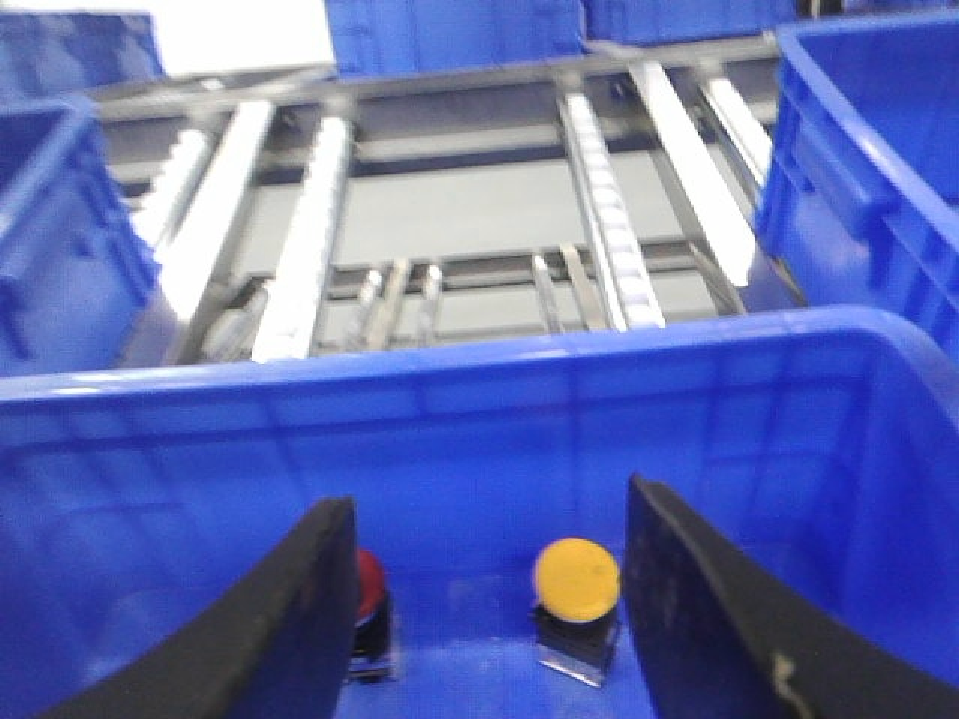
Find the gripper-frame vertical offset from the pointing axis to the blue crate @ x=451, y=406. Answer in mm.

Down 75 mm.

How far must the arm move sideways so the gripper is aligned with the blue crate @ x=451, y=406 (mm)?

Left 15 mm.

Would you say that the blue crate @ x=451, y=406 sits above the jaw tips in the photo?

Yes.

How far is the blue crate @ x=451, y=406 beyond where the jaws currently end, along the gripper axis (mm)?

About 208 mm.

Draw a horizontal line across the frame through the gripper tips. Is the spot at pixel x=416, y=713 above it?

No.

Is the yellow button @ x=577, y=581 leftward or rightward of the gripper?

Right.

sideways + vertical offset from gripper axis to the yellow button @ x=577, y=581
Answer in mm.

Right 42 mm; down 148 mm.

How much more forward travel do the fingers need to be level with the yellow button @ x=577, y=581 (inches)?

About 7.0 in.

